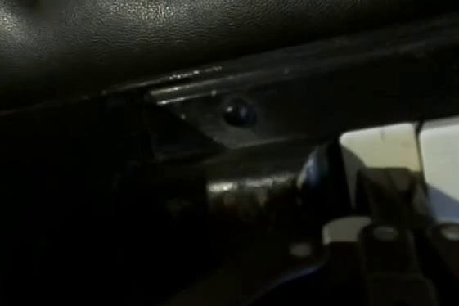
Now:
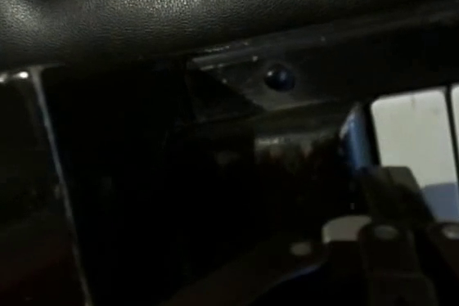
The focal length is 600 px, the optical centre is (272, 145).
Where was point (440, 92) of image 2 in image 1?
[411, 128]
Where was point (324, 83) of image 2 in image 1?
[287, 120]
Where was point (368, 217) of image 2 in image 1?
on the gripper
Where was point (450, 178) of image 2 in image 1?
hidden
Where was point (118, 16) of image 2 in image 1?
[105, 28]
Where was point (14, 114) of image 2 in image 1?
out of view
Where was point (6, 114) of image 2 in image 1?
out of view
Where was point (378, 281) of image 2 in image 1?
on the gripper
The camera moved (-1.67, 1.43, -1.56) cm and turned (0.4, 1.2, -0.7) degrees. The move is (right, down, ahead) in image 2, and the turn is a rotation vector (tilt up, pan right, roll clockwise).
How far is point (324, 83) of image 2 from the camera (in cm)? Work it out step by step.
Match in image 1: (287, 120)
Lens distortion: small
Corrected for the turn = (287, 120) rotated by (-0.4, -1.2, 0.7) degrees = (275, 124)
Disparity in x = 275 - 324 = -49 px
Pixels from centre = 275 - 272 = 3 px
Depth = (focal length × move right - pixels from centre × move ahead) / disparity = (600 × (-1.67) - 3 × (-1.56)) / (-49) = (-1002 - (-4.68)) / (-49) = -997.32 / (-49) = 20.4 cm
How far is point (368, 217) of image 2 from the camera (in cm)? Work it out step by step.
Match in image 1: it moves with the camera, so can't triangulate
Depth ≈ 14.2 cm
